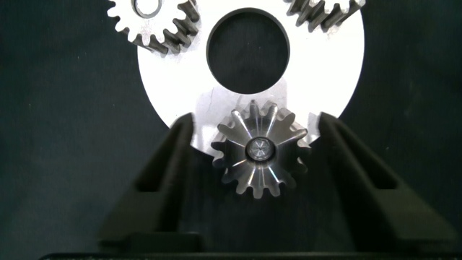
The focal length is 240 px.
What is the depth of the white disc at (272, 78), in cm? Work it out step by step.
True size: about 13.0 cm
Endpoints: (141, 78), (358, 78)
Apparent size = 358 - 141 = 217 px
Distance from the camera = focal length * true size / apparent size = 240 * 13.0 / 217 = 14.4 cm
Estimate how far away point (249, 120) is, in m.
0.117
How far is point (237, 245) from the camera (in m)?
0.165
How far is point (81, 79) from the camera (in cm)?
15.4
